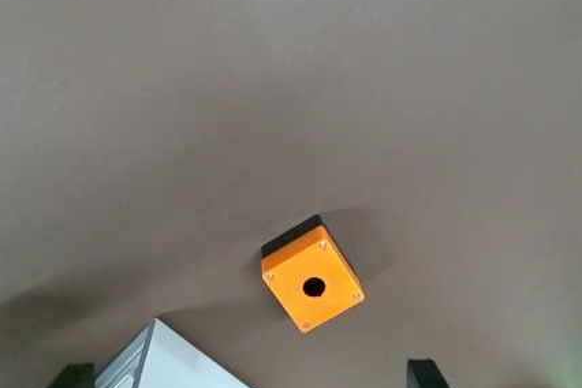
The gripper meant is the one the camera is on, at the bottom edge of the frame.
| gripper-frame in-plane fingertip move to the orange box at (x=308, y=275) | right by 3.5 cm, down by 7.0 cm |
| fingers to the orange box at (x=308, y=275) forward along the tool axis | 33.1 cm |
